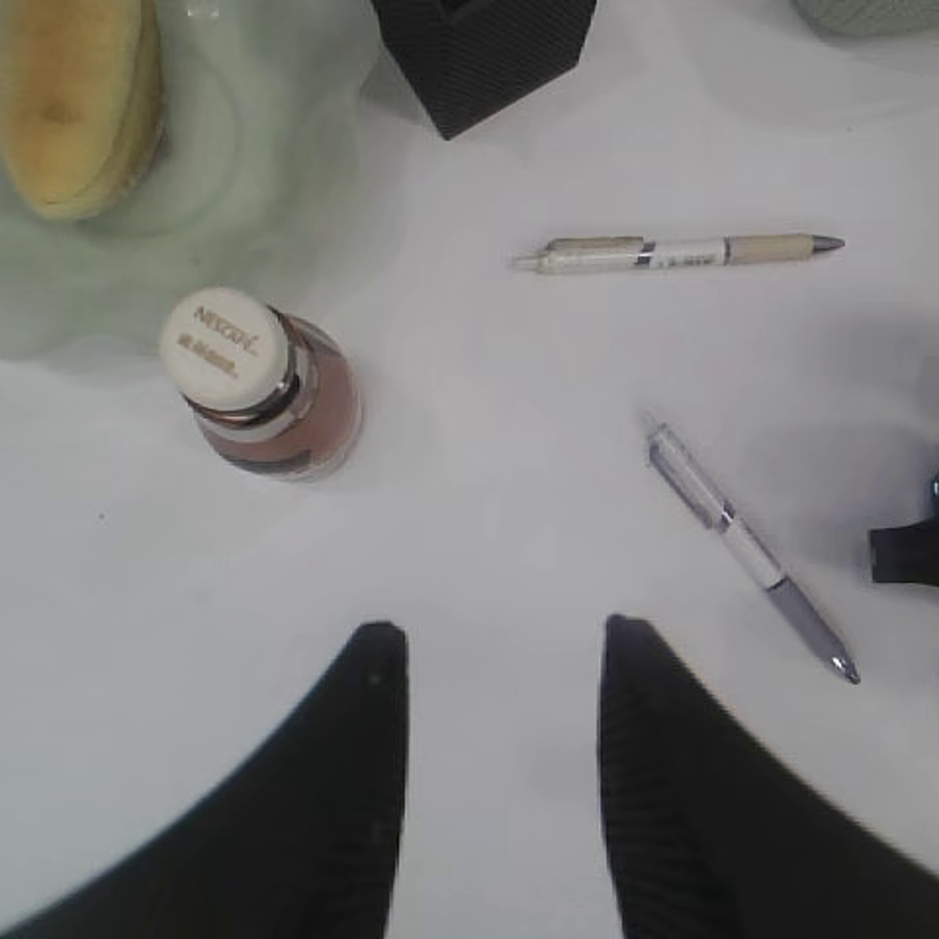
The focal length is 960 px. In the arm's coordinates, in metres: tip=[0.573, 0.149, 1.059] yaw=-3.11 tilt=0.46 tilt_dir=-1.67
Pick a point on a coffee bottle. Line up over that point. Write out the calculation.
Coffee bottle: at (259, 380)
Where the gripper would land: (447, 572)
Error right in the image ~ -0.054 m
Error up in the image ~ 0.059 m
Image right, in the arm's axes = (cos(yaw), sin(yaw)) = (cos(-3.11), sin(-3.11)) = (-1.000, -0.032)
Image up, in the arm's axes = (-sin(yaw), cos(yaw)) = (0.032, -1.000)
Move = error right * image right + error up * image up = -0.054 * (-1.000, -0.032) + 0.059 * (0.032, -1.000) = (0.056, -0.057) m
New position = tip + move = (0.573, 0.149) + (0.056, -0.057) = (0.629, 0.092) m
Length of the move = sqrt(0.056**2 + (-0.057)**2) = 0.080 m
Lined up before moving (within 0.02 m)? 0.080 >= 0.02, so no
